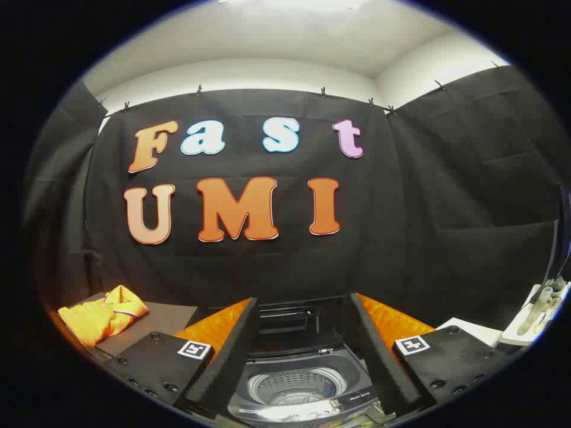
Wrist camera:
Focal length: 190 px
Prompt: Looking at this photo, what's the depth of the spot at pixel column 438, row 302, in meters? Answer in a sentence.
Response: The depth of the spot at pixel column 438, row 302 is 0.723 meters.

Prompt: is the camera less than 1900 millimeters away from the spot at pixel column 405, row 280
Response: yes

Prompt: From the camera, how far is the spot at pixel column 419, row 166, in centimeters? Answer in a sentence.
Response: Looking through the camera, the spot at pixel column 419, row 166 is about 96.5 centimeters away.

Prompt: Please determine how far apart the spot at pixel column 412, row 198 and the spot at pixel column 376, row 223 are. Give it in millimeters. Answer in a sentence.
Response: Measured point to point, the spot at pixel column 412, row 198 and the spot at pixel column 376, row 223 are 334 millimeters apart.

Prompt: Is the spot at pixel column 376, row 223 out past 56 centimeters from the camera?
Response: yes

